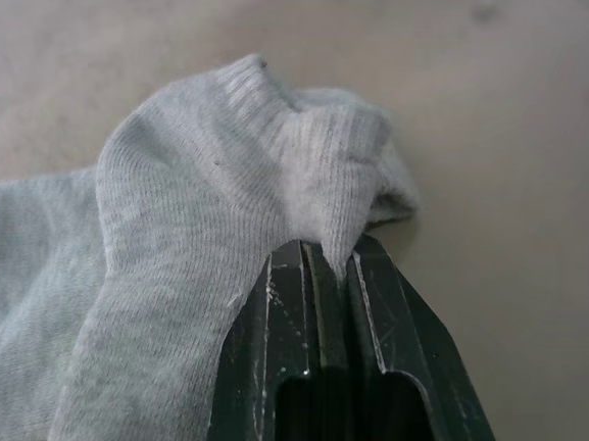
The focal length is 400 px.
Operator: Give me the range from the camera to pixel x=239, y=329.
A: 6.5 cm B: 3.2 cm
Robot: A
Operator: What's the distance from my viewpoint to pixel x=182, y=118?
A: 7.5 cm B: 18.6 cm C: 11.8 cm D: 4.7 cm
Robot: C
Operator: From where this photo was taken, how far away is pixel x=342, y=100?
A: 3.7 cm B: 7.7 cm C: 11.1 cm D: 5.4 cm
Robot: C
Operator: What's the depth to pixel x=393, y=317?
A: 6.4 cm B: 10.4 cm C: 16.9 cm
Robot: A
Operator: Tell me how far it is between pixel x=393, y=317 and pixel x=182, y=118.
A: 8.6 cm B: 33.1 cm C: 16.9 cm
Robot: A
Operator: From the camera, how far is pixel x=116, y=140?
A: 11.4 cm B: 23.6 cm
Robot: A
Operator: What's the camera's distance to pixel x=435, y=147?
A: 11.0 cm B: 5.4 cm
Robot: A
